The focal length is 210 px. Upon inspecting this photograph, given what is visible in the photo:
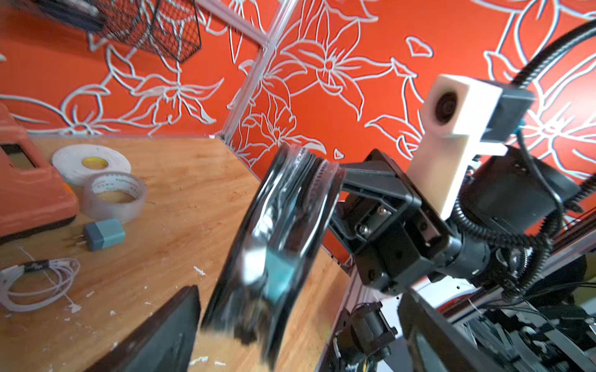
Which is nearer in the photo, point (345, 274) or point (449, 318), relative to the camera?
point (449, 318)

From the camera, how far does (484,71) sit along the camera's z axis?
0.538 metres

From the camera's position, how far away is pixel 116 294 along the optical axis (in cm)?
32.7

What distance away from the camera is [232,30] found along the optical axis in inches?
25.47

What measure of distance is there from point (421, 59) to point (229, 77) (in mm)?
624

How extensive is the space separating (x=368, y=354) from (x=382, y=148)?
1.685 ft

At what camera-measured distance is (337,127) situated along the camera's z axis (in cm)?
73.0

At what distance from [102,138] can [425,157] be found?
28.14 inches

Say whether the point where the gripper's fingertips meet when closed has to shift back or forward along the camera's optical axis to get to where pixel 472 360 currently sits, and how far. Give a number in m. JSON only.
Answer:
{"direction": "back", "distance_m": 0.037}

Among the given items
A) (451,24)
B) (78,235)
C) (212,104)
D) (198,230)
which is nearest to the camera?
(78,235)

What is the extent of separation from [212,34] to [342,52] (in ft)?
1.315

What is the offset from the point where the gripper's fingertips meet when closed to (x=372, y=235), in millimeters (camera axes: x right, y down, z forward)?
(53, -11, 62)

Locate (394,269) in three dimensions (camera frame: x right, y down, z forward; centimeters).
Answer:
(6.7, 6.1, 15.0)

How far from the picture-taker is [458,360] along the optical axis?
61 millimetres

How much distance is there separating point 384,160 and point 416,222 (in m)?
0.055

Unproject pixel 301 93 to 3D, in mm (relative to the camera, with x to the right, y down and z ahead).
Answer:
(-1, -298, 770)

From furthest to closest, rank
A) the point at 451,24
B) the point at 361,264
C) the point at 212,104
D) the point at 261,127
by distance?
the point at 261,127 → the point at 212,104 → the point at 451,24 → the point at 361,264

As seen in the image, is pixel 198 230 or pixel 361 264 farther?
pixel 198 230

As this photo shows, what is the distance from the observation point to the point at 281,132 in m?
0.831

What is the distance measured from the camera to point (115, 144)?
536 millimetres

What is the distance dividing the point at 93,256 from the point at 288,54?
2.476 feet

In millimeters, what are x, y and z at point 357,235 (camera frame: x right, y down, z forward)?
(42, 39, 158)

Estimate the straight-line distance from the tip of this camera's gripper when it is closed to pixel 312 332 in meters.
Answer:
0.473

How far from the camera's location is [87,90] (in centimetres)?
47.5

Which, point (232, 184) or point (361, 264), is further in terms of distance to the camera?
point (232, 184)

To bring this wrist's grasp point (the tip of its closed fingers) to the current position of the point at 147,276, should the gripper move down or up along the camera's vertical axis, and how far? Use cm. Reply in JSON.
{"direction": "down", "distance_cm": 10.9}

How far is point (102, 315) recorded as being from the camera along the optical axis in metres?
0.302
